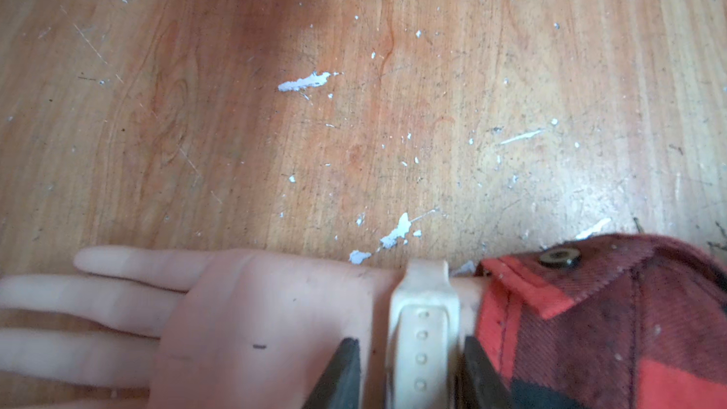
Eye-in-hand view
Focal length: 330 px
Input: Is the plaid sleeve at pixel <663, 359> located at the right of the gripper, in this picture? Answer yes or no.
Output: yes
